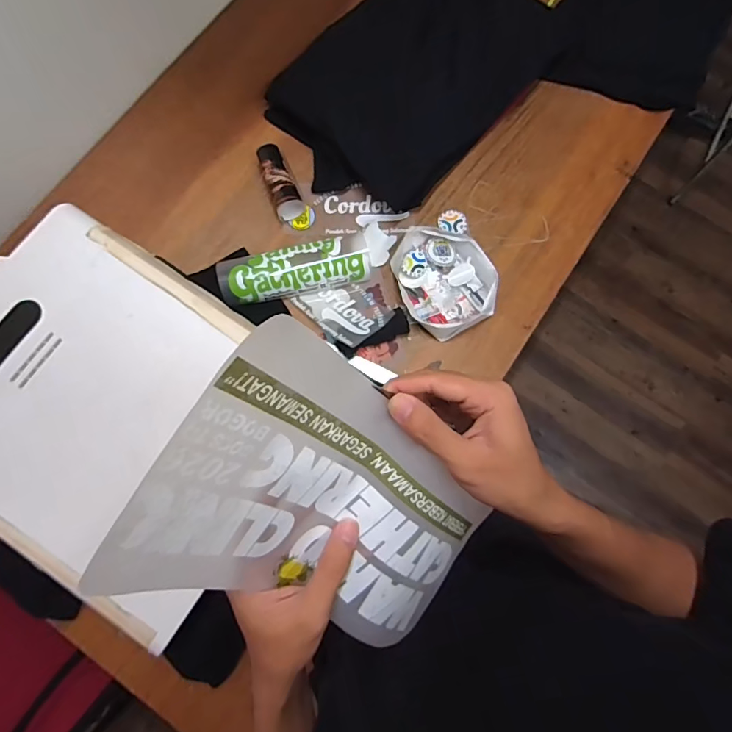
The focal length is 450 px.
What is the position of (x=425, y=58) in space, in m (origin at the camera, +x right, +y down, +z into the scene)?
(0.118, -0.611, 0.893)

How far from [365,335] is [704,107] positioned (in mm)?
1870

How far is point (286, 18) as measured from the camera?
0.96 meters

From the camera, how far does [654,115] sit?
87.8 centimetres

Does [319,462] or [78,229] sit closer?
[319,462]

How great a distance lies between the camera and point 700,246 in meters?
1.75

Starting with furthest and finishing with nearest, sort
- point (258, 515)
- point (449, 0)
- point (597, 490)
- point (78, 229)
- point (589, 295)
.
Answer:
point (589, 295), point (597, 490), point (449, 0), point (78, 229), point (258, 515)

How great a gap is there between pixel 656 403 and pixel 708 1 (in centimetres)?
115.9

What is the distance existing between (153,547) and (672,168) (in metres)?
2.22

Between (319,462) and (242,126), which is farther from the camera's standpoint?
(242,126)

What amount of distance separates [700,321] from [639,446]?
0.54 meters

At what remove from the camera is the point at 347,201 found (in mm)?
863

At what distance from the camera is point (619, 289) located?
166.9 cm

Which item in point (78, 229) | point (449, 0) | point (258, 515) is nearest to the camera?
point (258, 515)

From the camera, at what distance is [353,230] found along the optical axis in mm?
851

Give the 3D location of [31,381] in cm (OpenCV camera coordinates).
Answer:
(-45.0, 2.1, 60.6)

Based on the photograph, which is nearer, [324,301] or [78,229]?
[78,229]

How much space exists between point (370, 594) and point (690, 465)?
5.482 feet

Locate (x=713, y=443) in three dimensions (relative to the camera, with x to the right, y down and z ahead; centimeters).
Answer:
(122.6, 27.4, 158.6)

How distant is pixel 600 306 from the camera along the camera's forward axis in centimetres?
164.4

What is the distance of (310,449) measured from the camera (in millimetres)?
260

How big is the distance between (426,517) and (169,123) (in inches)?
37.50

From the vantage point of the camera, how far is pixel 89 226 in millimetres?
661
